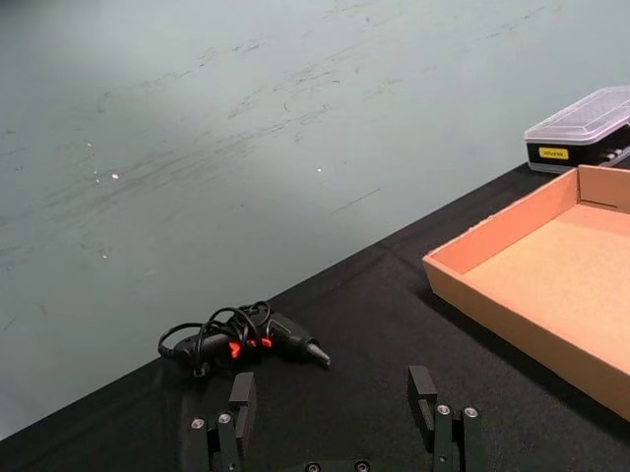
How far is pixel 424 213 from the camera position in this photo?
824mm

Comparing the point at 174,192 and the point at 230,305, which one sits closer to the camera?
the point at 174,192

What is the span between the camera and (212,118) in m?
0.641

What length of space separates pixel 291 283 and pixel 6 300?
0.482 metres

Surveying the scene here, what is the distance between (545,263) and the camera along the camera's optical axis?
1.110ft

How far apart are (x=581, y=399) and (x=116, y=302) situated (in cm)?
68.5

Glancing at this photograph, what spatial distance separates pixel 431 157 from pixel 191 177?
1.534 ft

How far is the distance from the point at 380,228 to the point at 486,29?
1.425 ft

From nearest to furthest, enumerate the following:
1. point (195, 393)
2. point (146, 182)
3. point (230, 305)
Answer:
point (195, 393) < point (146, 182) < point (230, 305)

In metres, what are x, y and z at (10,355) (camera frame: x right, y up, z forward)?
(-0.524, -0.215, 0.657)

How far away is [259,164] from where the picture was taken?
68.6 centimetres

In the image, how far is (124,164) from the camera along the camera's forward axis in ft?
2.042

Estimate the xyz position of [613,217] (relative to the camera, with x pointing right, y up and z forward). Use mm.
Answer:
(277, 11, 357)

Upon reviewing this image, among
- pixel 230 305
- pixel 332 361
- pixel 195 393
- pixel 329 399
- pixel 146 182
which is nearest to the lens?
pixel 329 399

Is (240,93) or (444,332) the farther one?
(240,93)

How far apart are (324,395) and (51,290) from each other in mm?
568

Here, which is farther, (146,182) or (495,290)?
(146,182)

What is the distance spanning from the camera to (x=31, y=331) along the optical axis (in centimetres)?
65.6

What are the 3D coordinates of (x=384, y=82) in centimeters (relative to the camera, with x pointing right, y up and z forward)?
(12.4, 27.2, 70.9)

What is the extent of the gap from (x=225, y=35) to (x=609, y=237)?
0.579m

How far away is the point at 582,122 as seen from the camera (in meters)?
0.452

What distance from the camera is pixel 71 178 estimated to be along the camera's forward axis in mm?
606

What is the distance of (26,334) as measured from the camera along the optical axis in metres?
0.654
